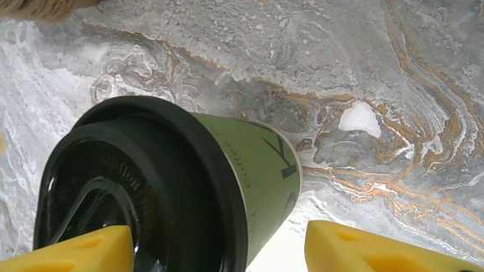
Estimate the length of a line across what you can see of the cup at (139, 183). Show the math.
True span ≈ 7.9 cm
Opposite edges: (65, 136), (254, 256)
Span in pixels = √((254 − 65)² + (256 − 136)²) = 224 px
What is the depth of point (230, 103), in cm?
22.0
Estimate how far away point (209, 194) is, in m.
0.100
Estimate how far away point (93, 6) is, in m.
0.293
